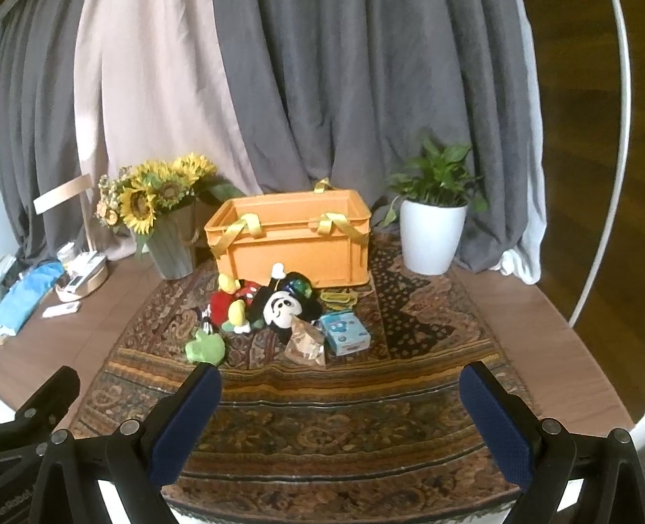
closest to cam between the spot at pixel x=442, y=244 and the spot at pixel x=361, y=335?
Answer:
the spot at pixel x=361, y=335
What's the camera depth reading for the spot at pixel x=99, y=394?
Answer:
328 mm from the camera.
How far apart, point to point, are the spot at pixel x=145, y=124 and the spot at pixel x=361, y=335?
Answer:
Roughly 701 mm.
The spot at pixel x=421, y=219 is how far from the camera?
Answer:
Somewhere near 531 mm.
How far does the camera sit from the spot at pixel x=145, y=124?
Answer:
Its depth is about 584 mm.
